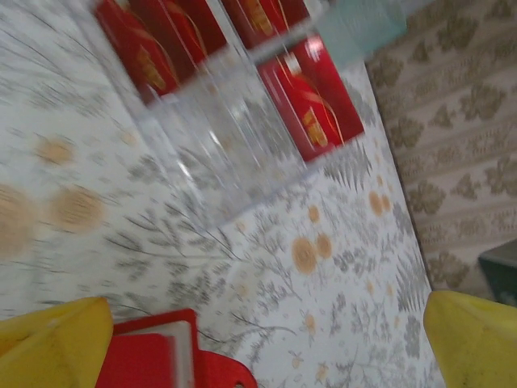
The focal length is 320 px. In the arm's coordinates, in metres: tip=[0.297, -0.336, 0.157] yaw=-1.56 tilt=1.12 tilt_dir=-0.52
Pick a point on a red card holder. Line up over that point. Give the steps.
Red card holder: at (216, 371)
Spot straight below the gripper: (97, 326)
Offset right in the image ≈ 0.075 m
Offset up in the image ≈ -0.026 m
Image right, in the arm's axes = (cos(yaw), sin(yaw)) = (cos(-1.56), sin(-1.56)) = (0.011, -1.000)
Image up, in the arm's axes = (-sin(yaw), cos(yaw)) = (1.000, 0.011)
Move = offset right * image right + offset up * image up = 0.075 * (0.011, -1.000) + (-0.026) * (1.000, 0.011) = (-0.025, -0.075) m
Target = tip + move = (0.297, -0.336) + (-0.025, -0.075) = (0.272, -0.411) m
Distance to move = sqrt((-0.025)^2 + (-0.075)^2) = 0.079 m
Lined up before moving (within 0.02 m)? 0.079 >= 0.02, so no
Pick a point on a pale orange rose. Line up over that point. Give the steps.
Pale orange rose: at (304, 254)
Spot straight below the gripper: (97, 326)
Offset right in the image ≈ 0.194 m
Offset up in the image ≈ 0.076 m
Image right, in the arm's axes = (cos(yaw), sin(yaw)) = (cos(-1.56), sin(-1.56)) = (0.011, -1.000)
Image up, in the arm's axes = (-sin(yaw), cos(yaw)) = (1.000, 0.011)
Move = offset right * image right + offset up * image up = 0.194 * (0.011, -1.000) + 0.076 * (1.000, 0.011) = (0.078, -0.193) m
Target = tip + move = (0.297, -0.336) + (0.078, -0.193) = (0.375, -0.529) m
Distance to move = sqrt(0.078^2 + (-0.193)^2) = 0.208 m
Lined up before moving (within 0.02 m)? 0.208 >= 0.02, so no
